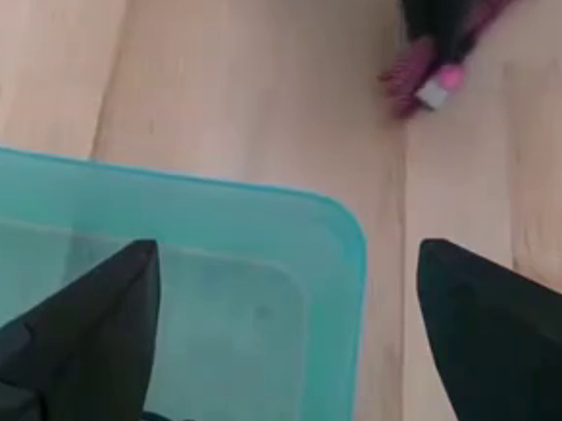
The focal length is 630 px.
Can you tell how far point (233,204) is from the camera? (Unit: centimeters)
About 21.8 centimeters from the camera.
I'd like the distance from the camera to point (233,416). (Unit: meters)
0.241 meters, roughly.
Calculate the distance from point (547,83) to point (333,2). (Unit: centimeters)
Best guess: 11.1 centimeters.
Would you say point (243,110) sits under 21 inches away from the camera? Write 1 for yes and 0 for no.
1
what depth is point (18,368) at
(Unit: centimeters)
Roughly 6.2 centimeters from the viewpoint.
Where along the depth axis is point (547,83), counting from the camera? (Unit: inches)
Maybe 12.1 inches.
